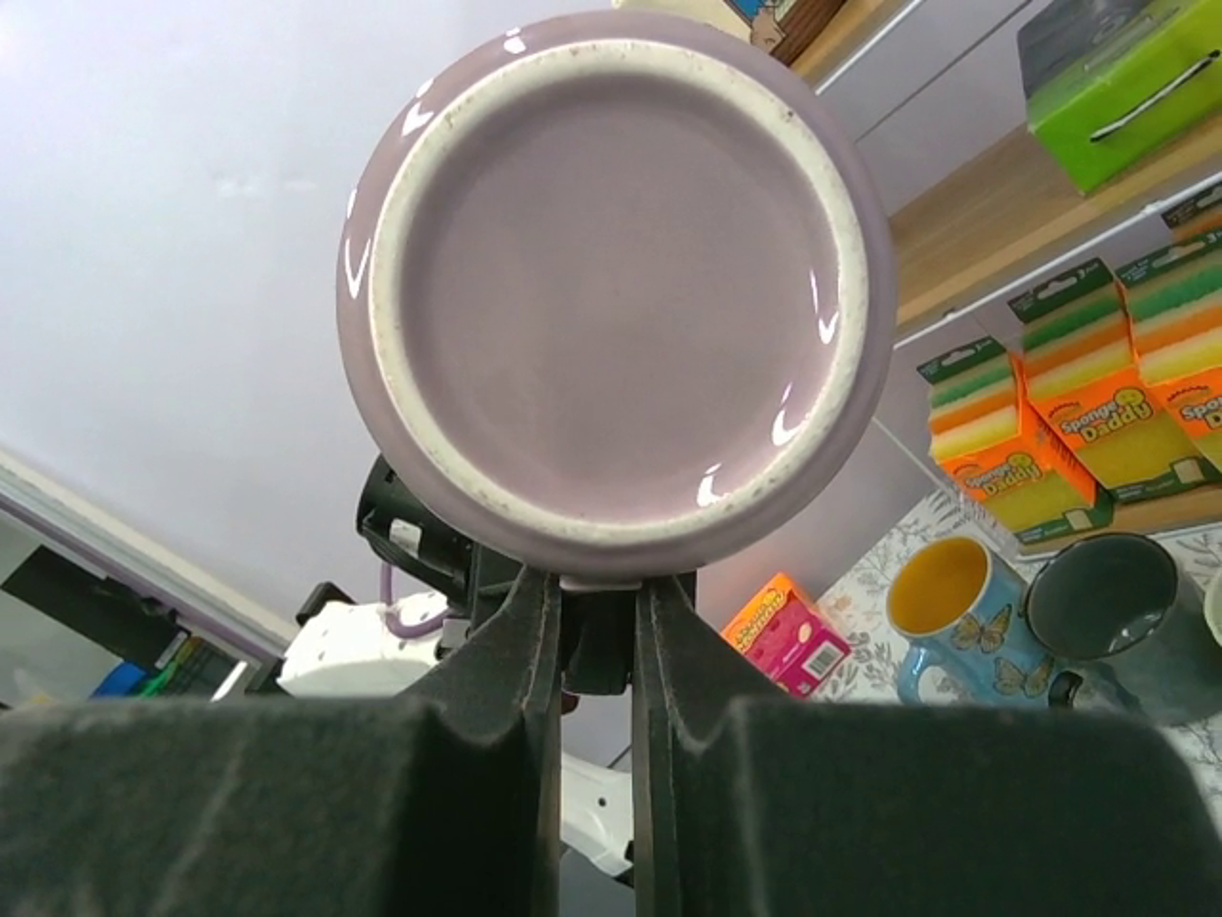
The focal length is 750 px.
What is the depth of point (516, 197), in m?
0.103
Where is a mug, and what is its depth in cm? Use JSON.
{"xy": [1114, 606], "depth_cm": 46.0}
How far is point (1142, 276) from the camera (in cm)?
47.5
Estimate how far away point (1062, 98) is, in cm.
39.6
